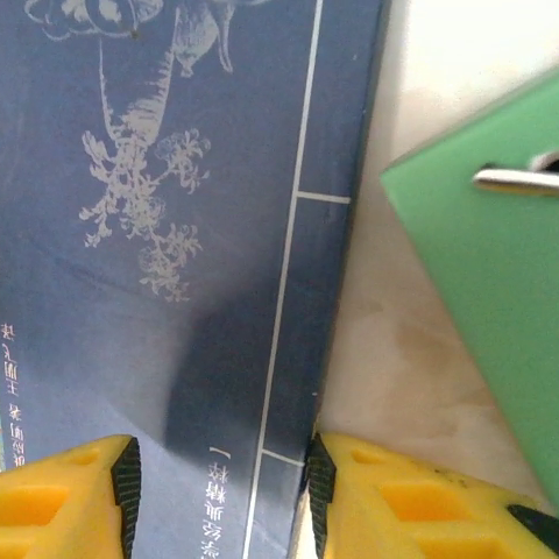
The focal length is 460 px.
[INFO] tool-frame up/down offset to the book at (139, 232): up by 4.1 cm
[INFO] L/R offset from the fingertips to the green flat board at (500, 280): right by 3.4 cm
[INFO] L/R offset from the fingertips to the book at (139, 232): left by 1.7 cm
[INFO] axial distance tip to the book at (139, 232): 2.1 cm
